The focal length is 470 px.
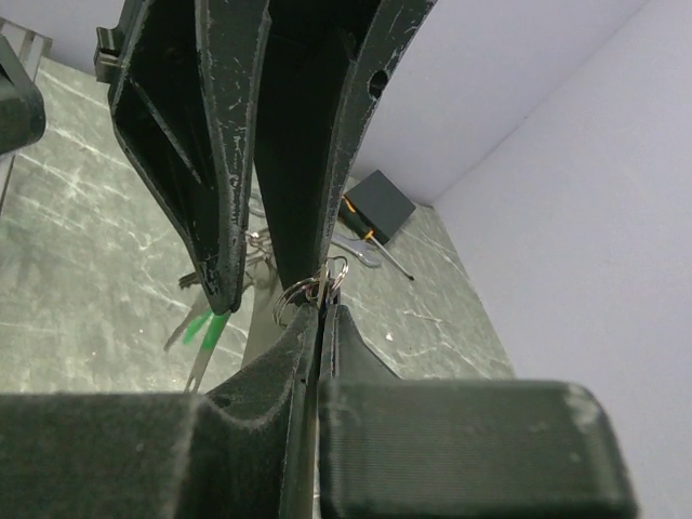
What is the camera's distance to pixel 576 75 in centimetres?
79.2

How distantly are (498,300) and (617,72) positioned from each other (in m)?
0.409

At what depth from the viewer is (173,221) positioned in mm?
161

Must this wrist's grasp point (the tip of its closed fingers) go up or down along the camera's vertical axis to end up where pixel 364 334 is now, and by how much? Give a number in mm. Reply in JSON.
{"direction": "down", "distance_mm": 76}

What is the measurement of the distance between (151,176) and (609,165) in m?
0.735

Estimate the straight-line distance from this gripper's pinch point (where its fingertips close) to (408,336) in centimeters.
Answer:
50.7

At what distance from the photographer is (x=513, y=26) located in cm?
69.3

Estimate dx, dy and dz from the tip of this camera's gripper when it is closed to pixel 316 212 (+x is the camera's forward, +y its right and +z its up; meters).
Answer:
(0.009, -0.004, 0.034)

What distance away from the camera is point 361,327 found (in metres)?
0.596

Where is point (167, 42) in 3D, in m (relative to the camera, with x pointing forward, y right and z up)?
(0.140, -0.054, 0.065)

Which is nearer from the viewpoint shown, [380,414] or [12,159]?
[380,414]

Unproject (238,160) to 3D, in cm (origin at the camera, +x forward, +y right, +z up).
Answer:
(13.5, -3.1, 2.8)

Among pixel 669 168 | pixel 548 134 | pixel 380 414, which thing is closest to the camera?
pixel 380 414

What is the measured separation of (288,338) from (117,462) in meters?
0.080

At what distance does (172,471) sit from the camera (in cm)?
3.1

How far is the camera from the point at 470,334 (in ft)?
2.449

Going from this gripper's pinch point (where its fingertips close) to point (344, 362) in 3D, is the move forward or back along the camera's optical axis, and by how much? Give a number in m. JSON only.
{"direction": "back", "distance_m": 0.056}

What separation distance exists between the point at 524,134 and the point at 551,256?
240 mm

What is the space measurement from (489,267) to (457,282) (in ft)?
0.231

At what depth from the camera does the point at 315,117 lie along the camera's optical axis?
155mm

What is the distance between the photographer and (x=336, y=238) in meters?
0.676

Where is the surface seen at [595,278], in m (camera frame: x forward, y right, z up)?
(0.697, 0.371, -0.028)

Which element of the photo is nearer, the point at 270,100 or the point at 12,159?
the point at 270,100

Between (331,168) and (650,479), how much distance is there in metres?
0.663

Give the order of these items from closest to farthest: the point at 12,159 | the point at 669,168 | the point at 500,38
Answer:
the point at 12,159
the point at 669,168
the point at 500,38

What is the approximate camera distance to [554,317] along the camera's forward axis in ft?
2.411

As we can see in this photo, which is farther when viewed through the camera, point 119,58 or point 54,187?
point 54,187
